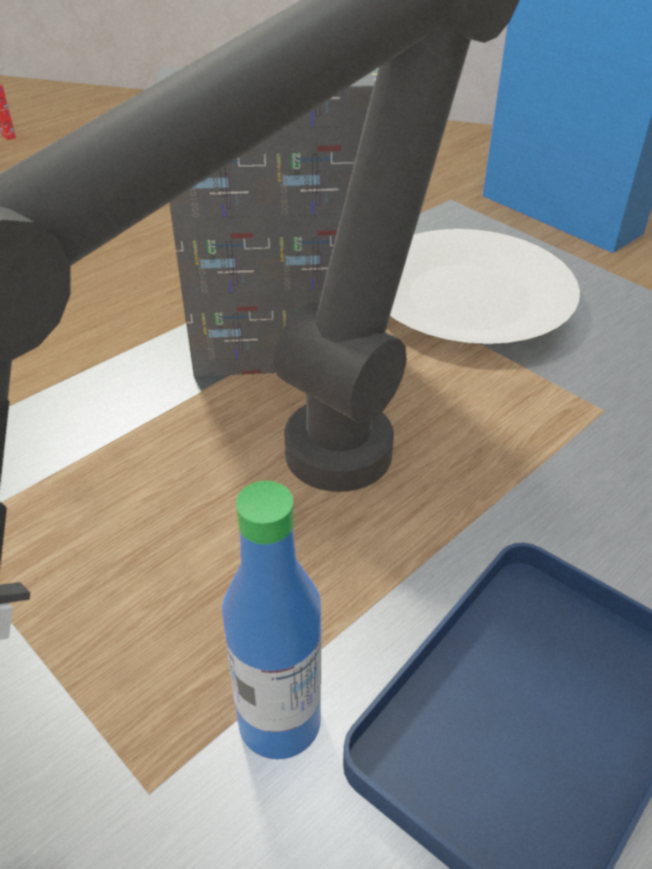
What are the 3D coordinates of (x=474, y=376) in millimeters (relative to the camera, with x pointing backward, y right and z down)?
(-870, 161, -63)

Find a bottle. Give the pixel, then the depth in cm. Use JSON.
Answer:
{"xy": [272, 630], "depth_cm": 45.8}

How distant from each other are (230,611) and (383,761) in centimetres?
17.6

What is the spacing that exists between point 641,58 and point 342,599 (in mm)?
2220

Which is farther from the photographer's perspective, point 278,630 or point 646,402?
point 646,402

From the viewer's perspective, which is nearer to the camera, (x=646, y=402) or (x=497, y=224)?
(x=646, y=402)

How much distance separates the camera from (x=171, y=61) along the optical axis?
3617 millimetres

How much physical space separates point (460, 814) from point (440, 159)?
9.842 ft

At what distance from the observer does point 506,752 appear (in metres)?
0.56

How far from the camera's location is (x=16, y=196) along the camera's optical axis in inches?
16.71

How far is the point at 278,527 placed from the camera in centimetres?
41.7

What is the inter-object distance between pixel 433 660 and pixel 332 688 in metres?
0.08

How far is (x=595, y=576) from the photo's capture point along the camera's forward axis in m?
0.67

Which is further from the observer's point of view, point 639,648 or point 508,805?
point 639,648

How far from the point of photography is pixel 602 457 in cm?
77.9

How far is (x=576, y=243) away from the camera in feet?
8.88

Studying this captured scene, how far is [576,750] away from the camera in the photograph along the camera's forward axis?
56.0 cm

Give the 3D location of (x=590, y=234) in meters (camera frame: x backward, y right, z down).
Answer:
(-2.688, 0.883, -0.668)
